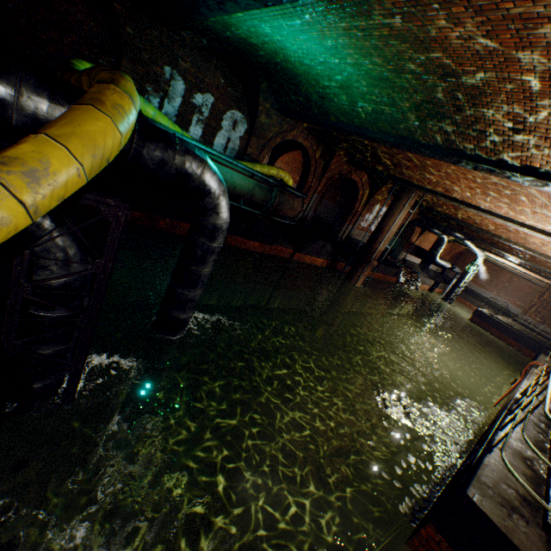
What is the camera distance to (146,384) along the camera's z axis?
18.2 ft

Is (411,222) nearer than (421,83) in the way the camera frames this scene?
No

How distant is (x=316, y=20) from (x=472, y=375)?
27.3 m

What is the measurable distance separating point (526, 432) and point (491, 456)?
239cm

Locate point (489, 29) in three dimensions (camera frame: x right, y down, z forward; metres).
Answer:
(2.41, -2.77, 3.11)

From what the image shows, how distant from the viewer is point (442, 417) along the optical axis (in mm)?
14797

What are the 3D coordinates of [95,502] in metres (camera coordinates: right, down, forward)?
(-3.71, 4.68, 5.69)

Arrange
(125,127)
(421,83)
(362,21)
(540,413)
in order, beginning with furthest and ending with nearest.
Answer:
(540,413), (421,83), (362,21), (125,127)

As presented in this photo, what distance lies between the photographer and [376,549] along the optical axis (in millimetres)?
5977

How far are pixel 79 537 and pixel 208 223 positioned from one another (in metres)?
6.32

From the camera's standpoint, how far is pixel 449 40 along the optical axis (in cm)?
359

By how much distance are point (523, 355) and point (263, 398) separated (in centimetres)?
2231

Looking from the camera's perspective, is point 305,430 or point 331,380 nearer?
point 305,430

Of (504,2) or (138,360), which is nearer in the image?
(504,2)

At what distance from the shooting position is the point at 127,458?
6.55 metres

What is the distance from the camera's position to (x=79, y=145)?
2.00 meters

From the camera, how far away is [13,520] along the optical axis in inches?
161

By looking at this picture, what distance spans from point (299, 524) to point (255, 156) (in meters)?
12.9

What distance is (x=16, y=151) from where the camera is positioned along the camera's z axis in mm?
1766

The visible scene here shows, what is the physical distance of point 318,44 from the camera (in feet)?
17.6

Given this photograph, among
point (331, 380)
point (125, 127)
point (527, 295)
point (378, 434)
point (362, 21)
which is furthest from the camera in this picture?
point (527, 295)

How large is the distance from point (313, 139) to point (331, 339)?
11.5 meters

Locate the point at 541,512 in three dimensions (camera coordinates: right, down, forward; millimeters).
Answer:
(3610, 3213, 3732)
